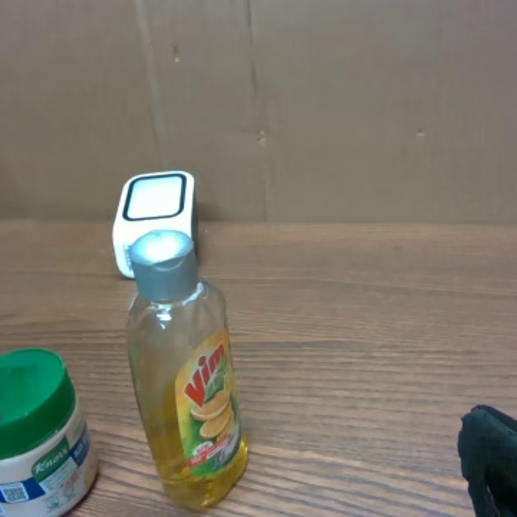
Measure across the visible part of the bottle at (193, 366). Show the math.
True size ~ 5.1 cm
Opposite edges: (133, 376), (231, 361)
Size in pixels = sqrt((231 - 133)**2 + (376 - 361)**2) = 99 px
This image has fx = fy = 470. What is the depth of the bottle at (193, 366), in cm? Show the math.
Depth = focal length * true size / size in pixels = 470 * 5.1 / 99 = 24.2 cm
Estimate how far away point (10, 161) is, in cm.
72.9
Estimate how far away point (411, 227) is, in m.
0.583
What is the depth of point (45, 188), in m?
0.735
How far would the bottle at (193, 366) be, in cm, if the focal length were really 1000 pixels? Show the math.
Depth = focal length * true size / size in pixels = 1000 * 5.1 / 99 = 51.5 cm
